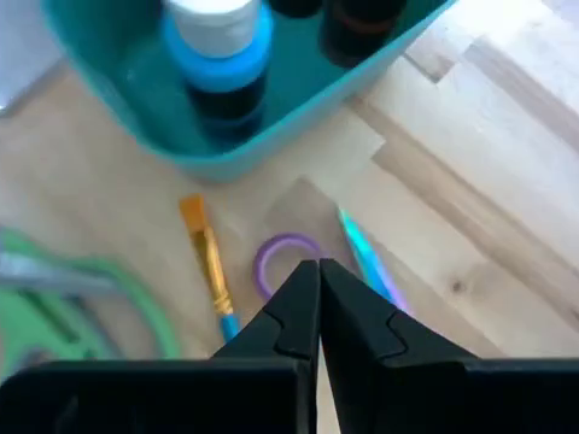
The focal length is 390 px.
- Pixel column 522, row 129 is how far from the camera?
A: 8.3 inches
B: 17.7 inches
C: 12.1 inches
- A
- Pixel column 373, row 228 is how far from the camera?
A: 4.6 inches
B: 7.6 inches
C: 1.6 inches
D: 2.7 inches
- B
- Pixel column 477, row 336 is how far from the camera?
A: 15.6 inches
B: 7.5 inches
- B
- Pixel column 469, row 197 is how far from the camera?
A: 1.7 inches
B: 2.8 inches
C: 8.0 inches
D: 4.7 inches
- C
- Pixel column 537, row 248 is how far from the camera?
A: 2.0 inches
B: 7.9 inches
C: 3.1 inches
D: 5.0 inches
- B
